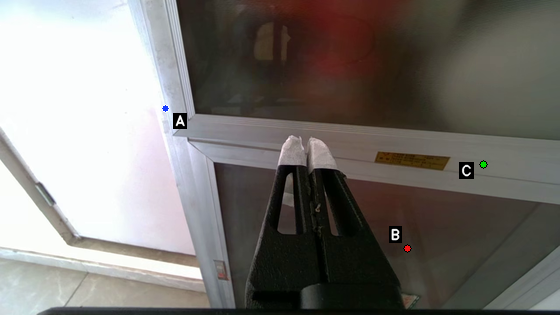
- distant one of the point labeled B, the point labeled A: The point labeled B
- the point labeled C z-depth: 337 millimeters
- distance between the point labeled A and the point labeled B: 433 millimeters
